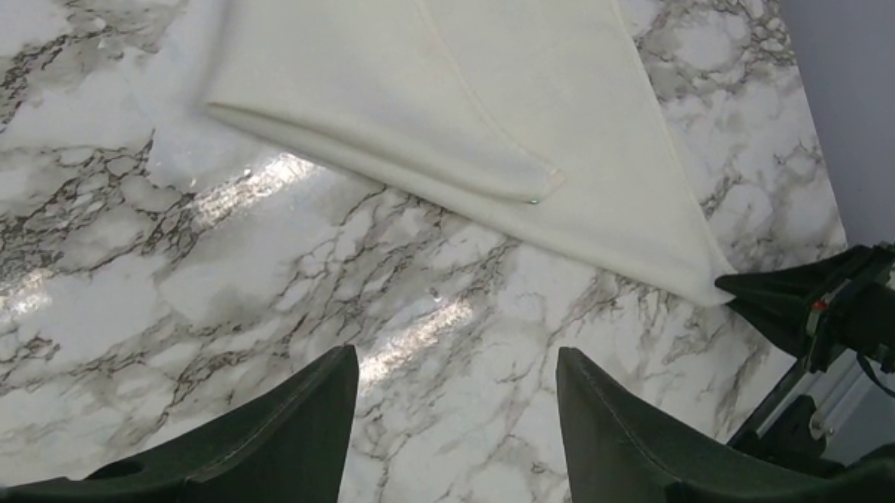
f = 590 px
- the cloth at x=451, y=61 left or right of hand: left
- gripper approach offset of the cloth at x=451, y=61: 270 mm
